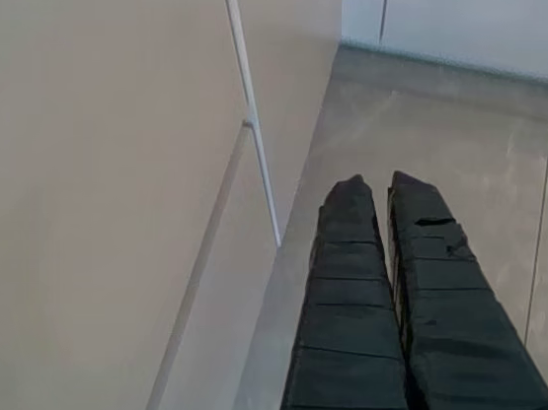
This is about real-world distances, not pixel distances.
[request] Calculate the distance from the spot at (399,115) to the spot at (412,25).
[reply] Approximately 15.8 centimeters.
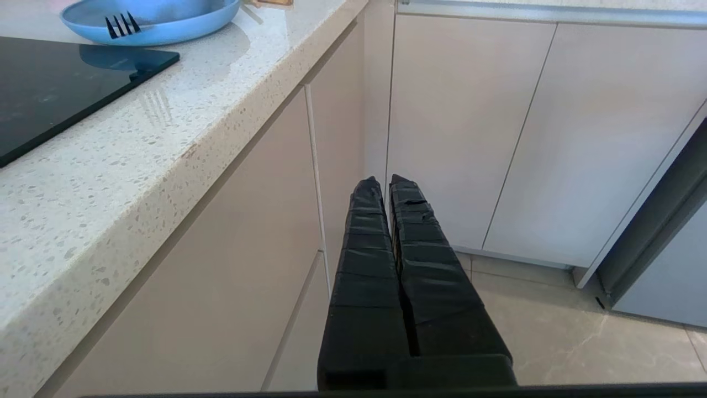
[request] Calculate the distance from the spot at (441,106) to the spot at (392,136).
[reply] Approximately 14.9 centimeters.
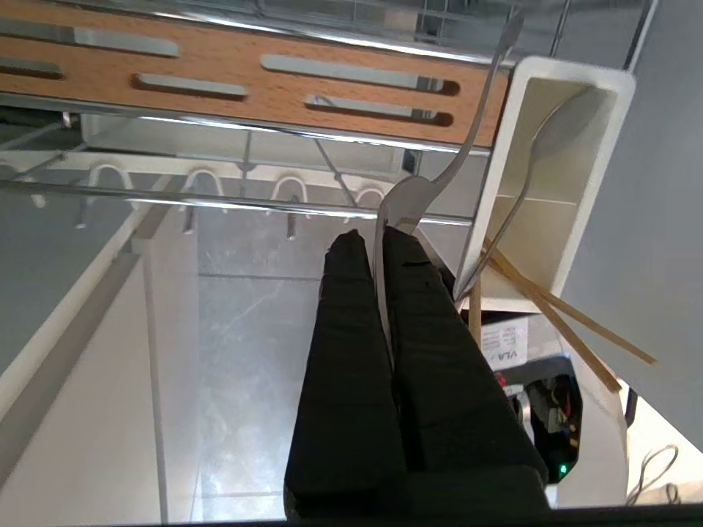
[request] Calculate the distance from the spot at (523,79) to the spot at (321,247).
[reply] Approximately 71.3 centimeters.
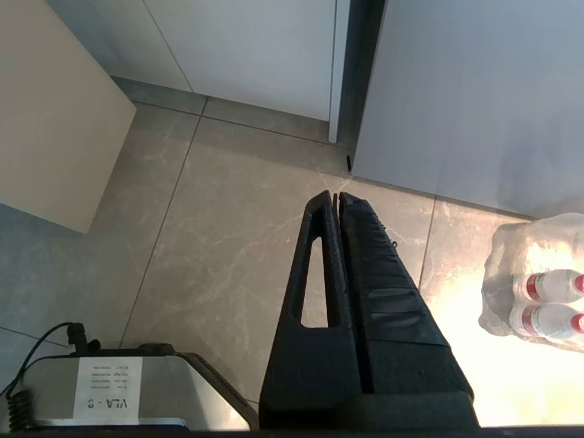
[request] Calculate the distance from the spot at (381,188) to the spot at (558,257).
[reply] Approximately 37.6 centimeters.
